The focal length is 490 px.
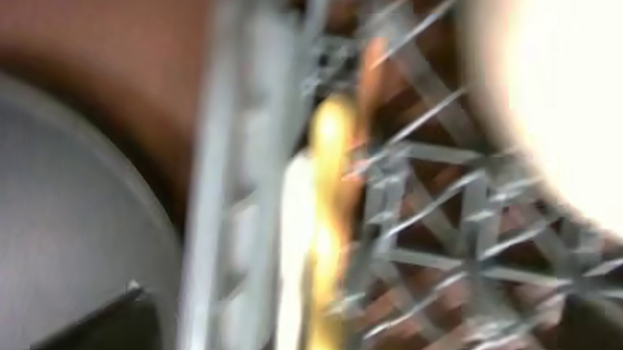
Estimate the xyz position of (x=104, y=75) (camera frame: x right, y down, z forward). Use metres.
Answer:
(-0.121, -0.059, 0.294)

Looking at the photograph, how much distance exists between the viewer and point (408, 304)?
0.26 m

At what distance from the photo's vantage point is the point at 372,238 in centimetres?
25.8

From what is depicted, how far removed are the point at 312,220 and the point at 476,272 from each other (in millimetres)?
90

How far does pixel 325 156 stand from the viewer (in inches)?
9.66

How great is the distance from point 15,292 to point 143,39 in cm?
18.1

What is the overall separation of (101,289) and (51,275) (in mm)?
35

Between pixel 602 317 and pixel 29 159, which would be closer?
pixel 602 317

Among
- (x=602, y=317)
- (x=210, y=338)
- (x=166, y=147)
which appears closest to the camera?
(x=602, y=317)

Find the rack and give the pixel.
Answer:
(238,199)

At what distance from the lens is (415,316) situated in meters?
0.26

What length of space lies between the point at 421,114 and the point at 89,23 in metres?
0.20

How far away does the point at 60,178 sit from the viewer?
30.7cm

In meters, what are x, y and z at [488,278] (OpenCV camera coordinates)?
(0.093, 0.054, 0.249)

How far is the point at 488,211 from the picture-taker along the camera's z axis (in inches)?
9.52

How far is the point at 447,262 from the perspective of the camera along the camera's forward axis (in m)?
0.25

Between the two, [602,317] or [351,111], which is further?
[351,111]

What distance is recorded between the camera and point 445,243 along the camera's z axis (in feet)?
0.82
